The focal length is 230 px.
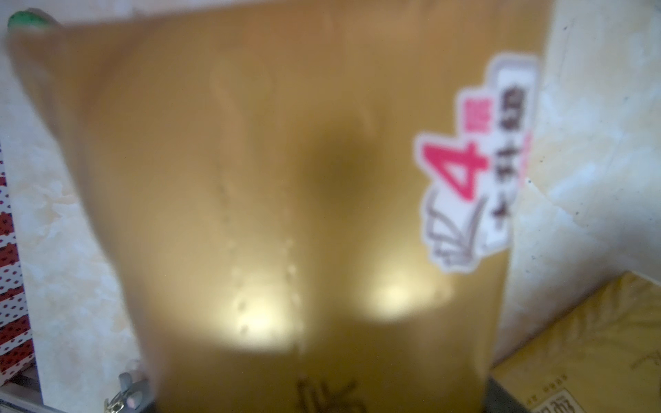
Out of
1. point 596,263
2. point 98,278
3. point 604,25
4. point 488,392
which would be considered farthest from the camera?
point 98,278

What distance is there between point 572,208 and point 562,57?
7.4 centimetres

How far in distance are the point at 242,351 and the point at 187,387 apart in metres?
0.016

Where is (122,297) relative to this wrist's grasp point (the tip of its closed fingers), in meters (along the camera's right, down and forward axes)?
(-0.173, 0.022, 0.094)

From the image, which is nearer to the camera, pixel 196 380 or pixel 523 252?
pixel 196 380

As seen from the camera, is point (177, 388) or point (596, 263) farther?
point (596, 263)

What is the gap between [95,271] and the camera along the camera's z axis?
0.187 metres

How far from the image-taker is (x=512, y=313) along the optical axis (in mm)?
147

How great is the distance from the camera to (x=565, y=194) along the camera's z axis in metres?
0.128

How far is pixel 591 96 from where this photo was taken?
0.380ft

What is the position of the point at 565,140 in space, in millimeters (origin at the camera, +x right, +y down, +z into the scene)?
(122, -31, 122)

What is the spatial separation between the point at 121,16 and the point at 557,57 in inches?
9.68

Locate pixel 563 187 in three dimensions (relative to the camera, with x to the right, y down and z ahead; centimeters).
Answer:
(12.6, -0.8, 12.7)

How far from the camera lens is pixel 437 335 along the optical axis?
0.227 ft

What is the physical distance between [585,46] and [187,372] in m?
0.205

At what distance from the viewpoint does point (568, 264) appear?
136 millimetres

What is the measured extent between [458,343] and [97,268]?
0.258 metres

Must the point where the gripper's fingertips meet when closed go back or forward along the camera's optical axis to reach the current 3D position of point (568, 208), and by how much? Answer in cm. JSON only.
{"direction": "forward", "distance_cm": 3.4}

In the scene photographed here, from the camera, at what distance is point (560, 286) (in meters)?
0.139

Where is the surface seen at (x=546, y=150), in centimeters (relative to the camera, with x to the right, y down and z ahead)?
(11.4, -2.6, 12.4)

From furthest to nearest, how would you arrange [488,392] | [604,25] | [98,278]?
[98,278] → [604,25] → [488,392]

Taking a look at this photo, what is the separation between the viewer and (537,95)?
11.6cm

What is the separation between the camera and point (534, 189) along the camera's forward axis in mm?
129

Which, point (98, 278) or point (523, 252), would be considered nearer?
point (523, 252)

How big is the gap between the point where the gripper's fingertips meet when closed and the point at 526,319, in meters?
0.134

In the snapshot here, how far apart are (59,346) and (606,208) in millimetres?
425

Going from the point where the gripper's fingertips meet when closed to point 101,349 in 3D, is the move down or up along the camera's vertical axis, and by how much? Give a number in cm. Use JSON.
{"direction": "down", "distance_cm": 7.1}
